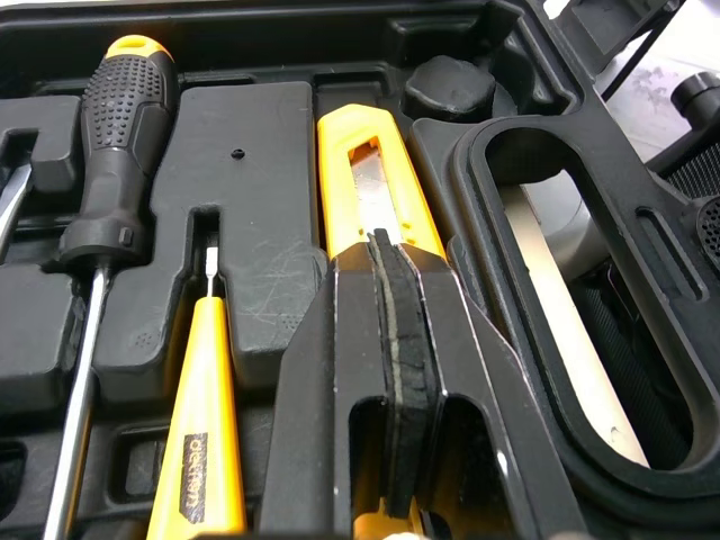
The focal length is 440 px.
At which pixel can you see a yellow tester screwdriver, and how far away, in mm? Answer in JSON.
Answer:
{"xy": [201, 428], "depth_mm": 75}

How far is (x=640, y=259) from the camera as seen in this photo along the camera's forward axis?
3.49 inches

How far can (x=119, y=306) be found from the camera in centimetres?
8.8

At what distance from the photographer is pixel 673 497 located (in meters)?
0.07

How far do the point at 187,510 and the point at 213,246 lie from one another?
0.06m

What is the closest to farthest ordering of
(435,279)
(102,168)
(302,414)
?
1. (302,414)
2. (435,279)
3. (102,168)

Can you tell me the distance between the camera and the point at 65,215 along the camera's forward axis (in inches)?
4.55

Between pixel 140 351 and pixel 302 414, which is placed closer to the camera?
pixel 302 414

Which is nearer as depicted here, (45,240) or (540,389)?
(540,389)

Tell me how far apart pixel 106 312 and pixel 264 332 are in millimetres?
31

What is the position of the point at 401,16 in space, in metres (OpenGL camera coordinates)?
(0.012, 0.080, -0.138)

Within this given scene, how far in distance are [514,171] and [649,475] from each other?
0.253ft

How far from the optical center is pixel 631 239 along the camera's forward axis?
0.09 meters

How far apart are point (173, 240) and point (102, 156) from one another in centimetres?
3.0

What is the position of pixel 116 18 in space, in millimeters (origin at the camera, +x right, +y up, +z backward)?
(-74, 76, -131)

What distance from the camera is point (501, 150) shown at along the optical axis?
4.37 inches

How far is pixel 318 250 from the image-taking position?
96mm

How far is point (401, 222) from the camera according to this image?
100 millimetres
